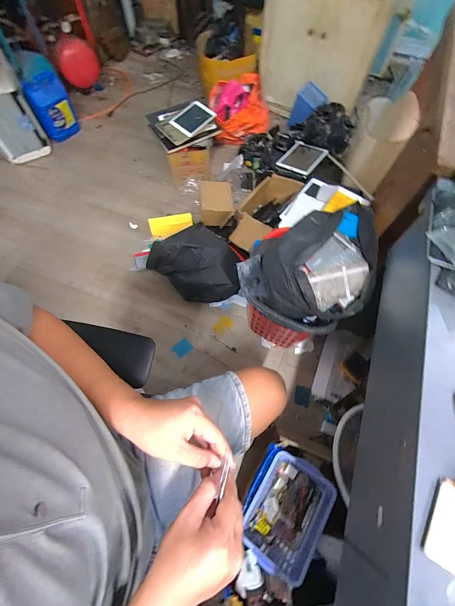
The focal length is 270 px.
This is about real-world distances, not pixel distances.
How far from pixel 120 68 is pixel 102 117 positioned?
566 millimetres

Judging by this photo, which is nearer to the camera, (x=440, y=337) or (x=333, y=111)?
(x=440, y=337)

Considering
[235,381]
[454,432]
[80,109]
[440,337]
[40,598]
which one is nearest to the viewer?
[40,598]

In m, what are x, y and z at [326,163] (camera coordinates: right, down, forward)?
(0.479, -0.677, 1.315)

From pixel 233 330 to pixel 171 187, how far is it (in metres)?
0.86

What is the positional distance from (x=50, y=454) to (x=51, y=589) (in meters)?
0.09

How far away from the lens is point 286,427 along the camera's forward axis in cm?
100.8

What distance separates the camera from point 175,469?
1.635ft

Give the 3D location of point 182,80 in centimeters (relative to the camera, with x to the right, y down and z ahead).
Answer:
(-31.2, -156.1, 189.9)

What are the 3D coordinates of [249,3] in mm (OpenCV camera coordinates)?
(134, -1811, 1640)

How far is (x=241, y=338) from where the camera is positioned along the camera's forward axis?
111.3 cm

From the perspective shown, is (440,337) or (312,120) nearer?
(440,337)

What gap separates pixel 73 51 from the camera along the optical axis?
150.1 cm

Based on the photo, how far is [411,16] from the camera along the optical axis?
62.85 inches

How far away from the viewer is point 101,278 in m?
1.22

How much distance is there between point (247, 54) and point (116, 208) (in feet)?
3.76

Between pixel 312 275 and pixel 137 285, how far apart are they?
82.7 centimetres

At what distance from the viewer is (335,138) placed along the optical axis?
1420 millimetres

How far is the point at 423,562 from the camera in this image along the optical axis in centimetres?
27.4

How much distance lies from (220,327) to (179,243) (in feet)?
1.25

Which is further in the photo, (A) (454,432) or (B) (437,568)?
(A) (454,432)

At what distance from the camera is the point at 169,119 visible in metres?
1.28

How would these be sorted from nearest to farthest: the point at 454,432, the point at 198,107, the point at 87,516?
the point at 87,516, the point at 454,432, the point at 198,107
